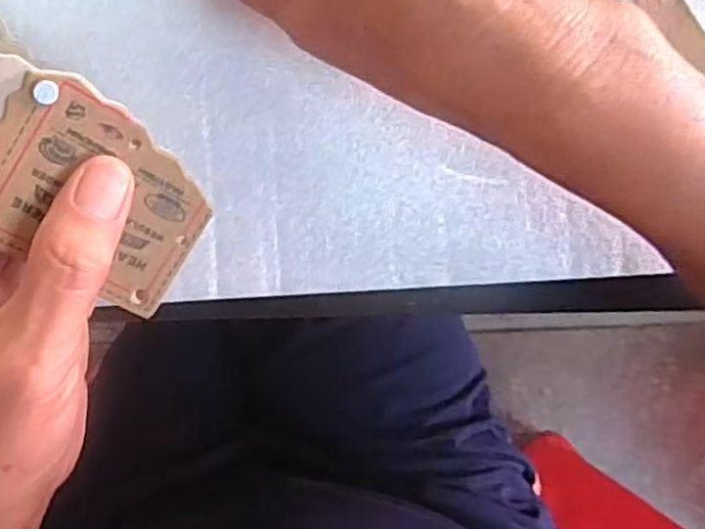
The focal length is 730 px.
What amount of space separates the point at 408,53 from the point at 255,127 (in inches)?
3.15

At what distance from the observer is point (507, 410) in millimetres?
1108

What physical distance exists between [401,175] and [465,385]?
22.5cm

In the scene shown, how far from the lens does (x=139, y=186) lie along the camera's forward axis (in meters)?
0.211

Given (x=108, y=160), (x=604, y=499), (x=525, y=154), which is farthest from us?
(x=604, y=499)

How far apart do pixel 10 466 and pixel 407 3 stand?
0.571 ft

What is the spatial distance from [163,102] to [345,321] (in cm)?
21.9

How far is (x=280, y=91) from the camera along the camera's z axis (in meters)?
0.277

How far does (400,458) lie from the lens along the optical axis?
1.464 feet

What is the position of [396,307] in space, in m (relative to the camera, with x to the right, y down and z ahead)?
(0.022, 0.025, 0.464)

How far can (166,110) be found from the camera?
267mm

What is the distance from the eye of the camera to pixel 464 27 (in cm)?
20.7

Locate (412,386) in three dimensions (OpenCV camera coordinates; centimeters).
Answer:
(3.0, 7.1, 45.8)

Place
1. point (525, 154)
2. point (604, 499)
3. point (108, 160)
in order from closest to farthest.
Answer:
point (108, 160), point (525, 154), point (604, 499)

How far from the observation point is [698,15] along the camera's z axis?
316 mm

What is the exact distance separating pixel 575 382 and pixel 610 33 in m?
0.985

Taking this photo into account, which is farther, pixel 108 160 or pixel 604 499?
pixel 604 499

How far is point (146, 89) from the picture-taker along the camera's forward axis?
0.266 metres

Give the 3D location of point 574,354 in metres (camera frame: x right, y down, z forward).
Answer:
(0.298, 0.122, 1.136)

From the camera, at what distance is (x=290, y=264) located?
0.278 m

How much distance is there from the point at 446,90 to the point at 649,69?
0.052 metres

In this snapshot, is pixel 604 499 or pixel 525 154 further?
pixel 604 499
